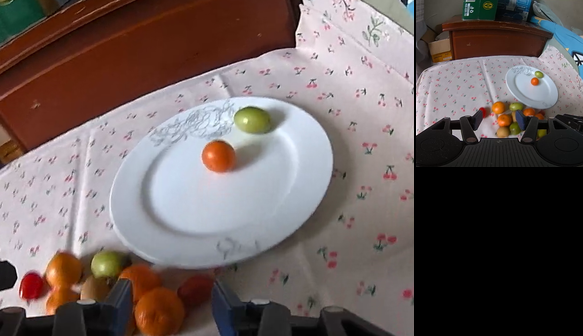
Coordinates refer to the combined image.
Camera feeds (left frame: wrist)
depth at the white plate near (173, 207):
29.5 centimeters
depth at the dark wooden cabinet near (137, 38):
39.9 centimeters
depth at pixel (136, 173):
33.5 centimeters
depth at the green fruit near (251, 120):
31.6 centimeters
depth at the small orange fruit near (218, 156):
29.9 centimeters
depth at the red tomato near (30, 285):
26.7 centimeters
